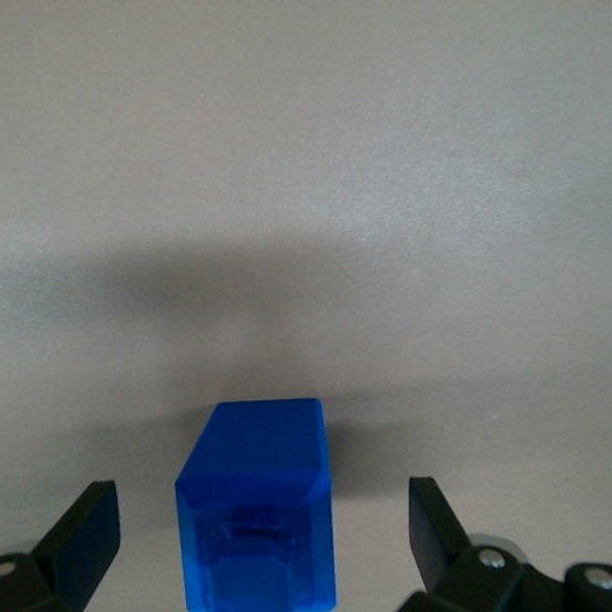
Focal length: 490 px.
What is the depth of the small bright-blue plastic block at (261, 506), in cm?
14.5
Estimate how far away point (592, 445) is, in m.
0.206
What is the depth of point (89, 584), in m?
0.117
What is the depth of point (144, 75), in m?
0.192
